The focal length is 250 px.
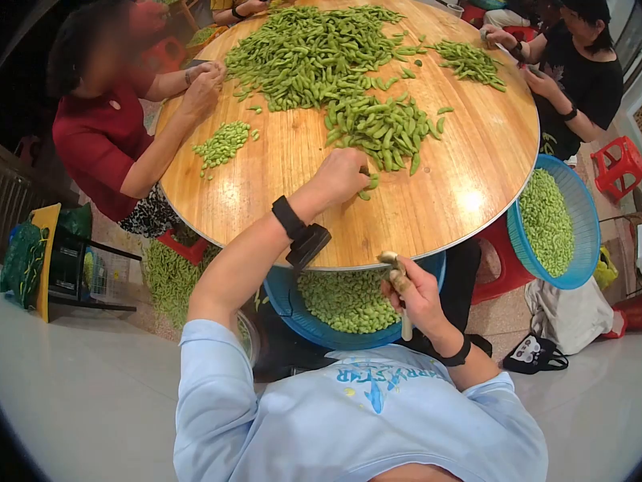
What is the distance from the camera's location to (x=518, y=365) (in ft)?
2.488

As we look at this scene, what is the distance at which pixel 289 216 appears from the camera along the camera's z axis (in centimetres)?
32.4

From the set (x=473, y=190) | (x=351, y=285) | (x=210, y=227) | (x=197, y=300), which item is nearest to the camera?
(x=197, y=300)

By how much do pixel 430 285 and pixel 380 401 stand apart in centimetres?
16.4

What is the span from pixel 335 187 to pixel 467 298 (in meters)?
0.452

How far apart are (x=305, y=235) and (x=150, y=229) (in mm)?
740

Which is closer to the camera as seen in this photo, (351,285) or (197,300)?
(197,300)

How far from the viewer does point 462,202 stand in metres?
0.385

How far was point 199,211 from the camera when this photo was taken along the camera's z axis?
1.536 ft

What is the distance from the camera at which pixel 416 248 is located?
38.2 cm

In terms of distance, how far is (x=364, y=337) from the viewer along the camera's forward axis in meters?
0.510

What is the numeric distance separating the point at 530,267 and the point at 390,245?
1.454 ft

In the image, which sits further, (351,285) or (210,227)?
(351,285)

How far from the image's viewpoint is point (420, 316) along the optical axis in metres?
0.299

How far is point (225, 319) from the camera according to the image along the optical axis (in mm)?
281

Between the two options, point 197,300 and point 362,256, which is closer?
point 197,300

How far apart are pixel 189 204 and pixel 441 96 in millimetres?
615

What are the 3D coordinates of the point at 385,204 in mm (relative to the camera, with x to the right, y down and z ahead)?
(109, -63, 409)

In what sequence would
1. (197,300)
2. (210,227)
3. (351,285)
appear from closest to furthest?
(197,300), (210,227), (351,285)

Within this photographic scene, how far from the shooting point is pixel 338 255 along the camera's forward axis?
0.399 meters

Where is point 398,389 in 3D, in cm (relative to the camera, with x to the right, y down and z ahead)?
(9.1, 18.2, 25.1)

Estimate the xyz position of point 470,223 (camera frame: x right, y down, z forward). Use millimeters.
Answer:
(261, -28, 375)

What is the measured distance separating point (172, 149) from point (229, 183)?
215mm
